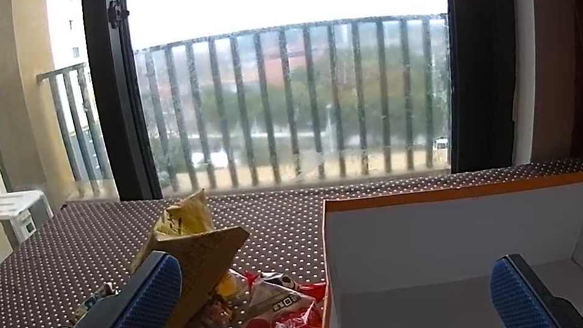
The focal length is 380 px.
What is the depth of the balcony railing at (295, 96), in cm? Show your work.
Physical size: about 34.2 cm
Edge pixels: (289, 25), (303, 180)
Size in pixels = sqrt((303 - 289)^2 + (180 - 25)^2) = 156 px
Depth = focal length * physical size / size in pixels = 380 * 34.2 / 156 = 83.3 cm
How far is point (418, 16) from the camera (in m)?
0.72
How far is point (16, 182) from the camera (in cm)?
192.0
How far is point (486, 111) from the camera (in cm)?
72.9
